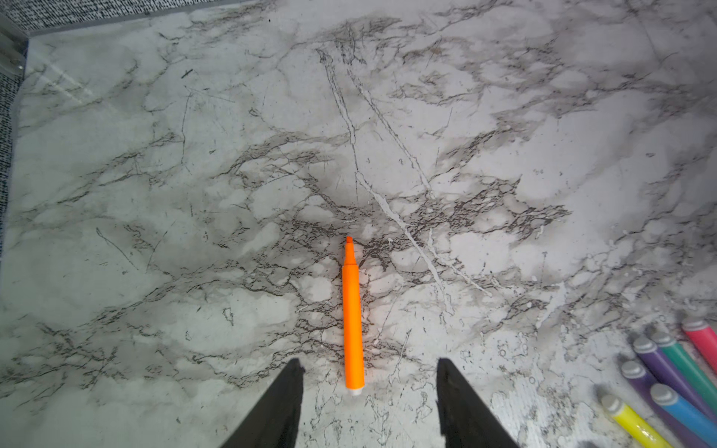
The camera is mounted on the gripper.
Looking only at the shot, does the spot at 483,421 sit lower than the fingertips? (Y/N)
Y.
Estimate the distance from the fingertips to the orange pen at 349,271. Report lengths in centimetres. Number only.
12.9
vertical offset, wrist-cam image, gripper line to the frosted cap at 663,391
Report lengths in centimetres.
down: 10.4
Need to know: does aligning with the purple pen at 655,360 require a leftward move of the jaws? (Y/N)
N.
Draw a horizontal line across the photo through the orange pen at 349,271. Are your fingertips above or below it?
Below.
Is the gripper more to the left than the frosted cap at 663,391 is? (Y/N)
Y.
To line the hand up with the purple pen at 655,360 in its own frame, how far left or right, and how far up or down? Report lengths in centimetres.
right: 24.2, down: 9.8
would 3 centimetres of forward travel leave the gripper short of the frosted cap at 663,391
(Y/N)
Y.
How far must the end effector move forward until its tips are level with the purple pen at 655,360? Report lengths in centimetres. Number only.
7.7
